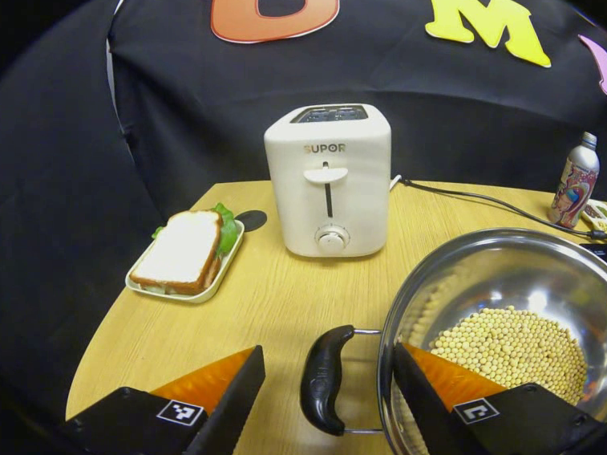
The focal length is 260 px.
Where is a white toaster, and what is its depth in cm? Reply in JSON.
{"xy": [329, 140], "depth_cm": 19.5}
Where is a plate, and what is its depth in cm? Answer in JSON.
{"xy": [204, 294], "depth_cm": 23.0}
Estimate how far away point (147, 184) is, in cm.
50.8
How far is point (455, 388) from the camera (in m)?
0.090
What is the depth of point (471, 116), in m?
0.425
